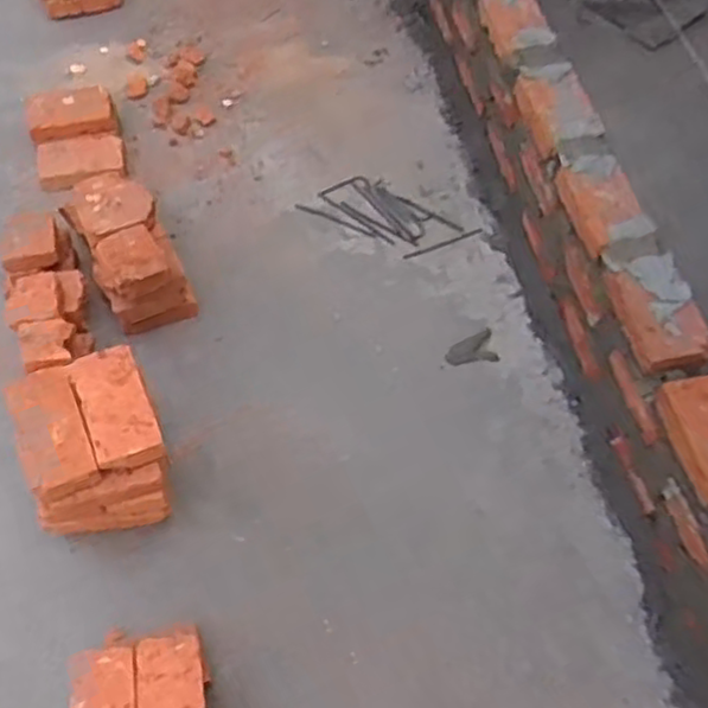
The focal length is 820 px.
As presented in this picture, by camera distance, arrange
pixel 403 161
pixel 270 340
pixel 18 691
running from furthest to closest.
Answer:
pixel 403 161 → pixel 270 340 → pixel 18 691

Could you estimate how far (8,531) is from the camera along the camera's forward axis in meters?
1.378

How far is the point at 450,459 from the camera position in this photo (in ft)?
5.249

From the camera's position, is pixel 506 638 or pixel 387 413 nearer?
pixel 506 638

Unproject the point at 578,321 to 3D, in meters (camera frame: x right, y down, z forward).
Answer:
(0.391, -0.054, 1.598)

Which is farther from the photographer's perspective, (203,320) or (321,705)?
(203,320)

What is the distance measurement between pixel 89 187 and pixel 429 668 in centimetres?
109.0

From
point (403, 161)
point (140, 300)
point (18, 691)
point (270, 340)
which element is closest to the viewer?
point (18, 691)

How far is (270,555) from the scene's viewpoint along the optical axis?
1378 mm

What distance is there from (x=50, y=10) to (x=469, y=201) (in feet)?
3.876

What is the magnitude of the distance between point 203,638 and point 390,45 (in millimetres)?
1585

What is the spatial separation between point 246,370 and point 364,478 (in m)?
0.317

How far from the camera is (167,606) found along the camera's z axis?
4.330 feet

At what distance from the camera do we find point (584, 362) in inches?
62.91

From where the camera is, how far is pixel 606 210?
1.520m

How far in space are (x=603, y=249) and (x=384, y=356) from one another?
16.95 inches

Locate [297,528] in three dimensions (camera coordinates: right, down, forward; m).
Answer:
(-0.104, 0.303, 1.409)

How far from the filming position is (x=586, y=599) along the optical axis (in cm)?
149.0

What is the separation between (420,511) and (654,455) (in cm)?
41.7

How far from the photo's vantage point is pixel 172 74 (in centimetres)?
196.8

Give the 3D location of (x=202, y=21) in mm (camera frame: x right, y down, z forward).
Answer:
(-404, -859, 2127)

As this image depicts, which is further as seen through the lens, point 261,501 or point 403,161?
point 403,161

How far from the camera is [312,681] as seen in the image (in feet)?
4.327
